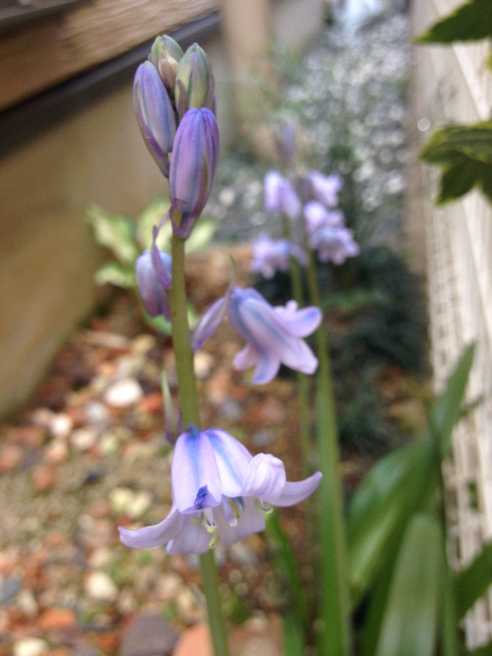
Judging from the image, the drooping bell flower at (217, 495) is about 35 millimeters long.
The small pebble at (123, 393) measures 13 millimeters across.
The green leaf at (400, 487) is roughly 20 millimeters across.
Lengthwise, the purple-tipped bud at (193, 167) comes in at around 21 millimeters.
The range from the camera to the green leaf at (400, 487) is 266 millimeters.
